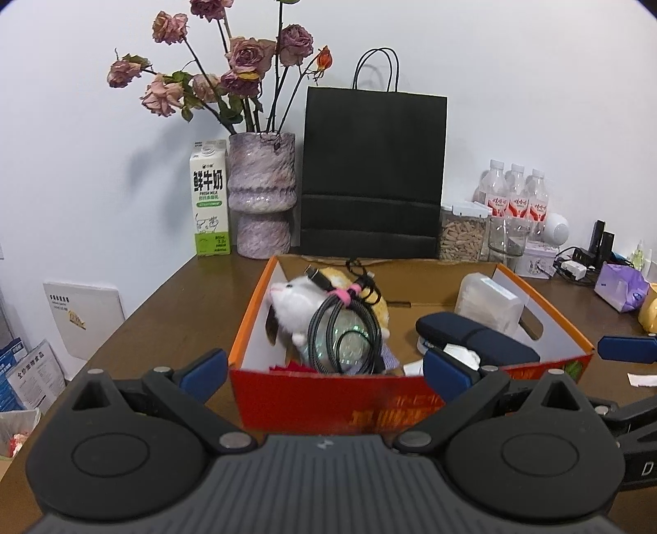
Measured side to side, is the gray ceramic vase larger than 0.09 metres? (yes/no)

yes

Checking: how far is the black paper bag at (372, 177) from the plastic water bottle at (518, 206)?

0.353 metres

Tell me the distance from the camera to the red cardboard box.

0.208 metres

